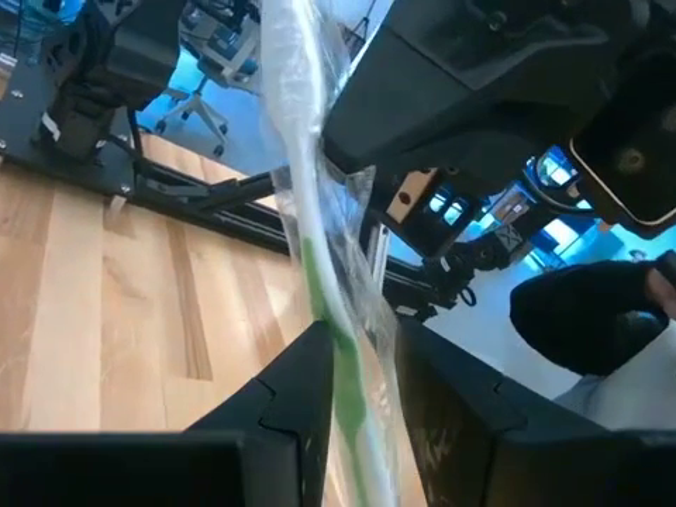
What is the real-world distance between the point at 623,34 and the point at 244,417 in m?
0.122

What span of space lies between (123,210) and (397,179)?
14.05 inches

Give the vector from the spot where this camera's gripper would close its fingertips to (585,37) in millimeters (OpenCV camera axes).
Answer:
(54, -74, 4)

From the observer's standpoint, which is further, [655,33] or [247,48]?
[247,48]

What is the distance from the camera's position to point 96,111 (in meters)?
0.408

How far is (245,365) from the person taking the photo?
0.401 meters

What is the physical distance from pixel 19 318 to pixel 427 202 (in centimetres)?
28.1

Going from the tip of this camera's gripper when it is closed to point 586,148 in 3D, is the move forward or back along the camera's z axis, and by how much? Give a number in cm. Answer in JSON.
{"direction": "forward", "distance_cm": 5.4}

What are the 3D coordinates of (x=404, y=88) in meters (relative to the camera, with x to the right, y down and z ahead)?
(0.016, -0.039, 0.108)

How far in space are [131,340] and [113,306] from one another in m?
0.035

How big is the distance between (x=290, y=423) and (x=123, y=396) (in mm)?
292

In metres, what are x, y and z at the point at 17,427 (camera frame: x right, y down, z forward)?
(-0.181, 0.098, 0.249)

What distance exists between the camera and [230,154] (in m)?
2.980

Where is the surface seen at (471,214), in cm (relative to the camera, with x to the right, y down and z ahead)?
(5.5, -1.6, 18.9)

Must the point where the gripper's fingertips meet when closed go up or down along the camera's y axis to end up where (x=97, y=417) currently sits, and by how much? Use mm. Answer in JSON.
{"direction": "down", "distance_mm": 84}

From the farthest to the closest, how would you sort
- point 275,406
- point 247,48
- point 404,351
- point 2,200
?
1. point 247,48
2. point 2,200
3. point 404,351
4. point 275,406

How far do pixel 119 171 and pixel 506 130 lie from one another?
16.67 inches

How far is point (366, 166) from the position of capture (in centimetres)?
10.4

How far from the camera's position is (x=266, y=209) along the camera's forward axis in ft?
2.027

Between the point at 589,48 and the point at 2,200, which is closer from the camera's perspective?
the point at 589,48

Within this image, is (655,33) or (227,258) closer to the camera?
(655,33)

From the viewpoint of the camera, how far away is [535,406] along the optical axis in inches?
2.56

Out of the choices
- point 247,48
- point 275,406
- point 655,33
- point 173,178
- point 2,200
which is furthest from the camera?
point 247,48

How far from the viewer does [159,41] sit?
378mm

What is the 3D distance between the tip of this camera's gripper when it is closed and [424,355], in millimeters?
27

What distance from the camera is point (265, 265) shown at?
55.2 centimetres

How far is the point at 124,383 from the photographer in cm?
31.2
